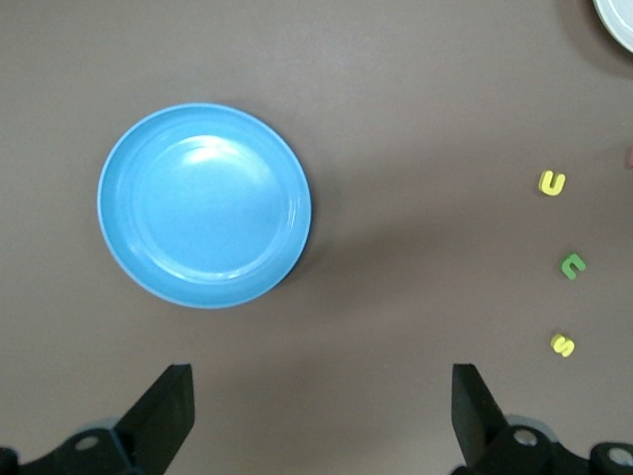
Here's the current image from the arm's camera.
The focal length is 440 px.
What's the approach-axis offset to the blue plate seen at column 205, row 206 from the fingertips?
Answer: 27.3 cm
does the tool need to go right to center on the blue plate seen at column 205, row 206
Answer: nope
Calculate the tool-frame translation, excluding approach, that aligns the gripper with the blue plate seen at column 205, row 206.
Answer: left 13.4 cm / up 3.9 cm
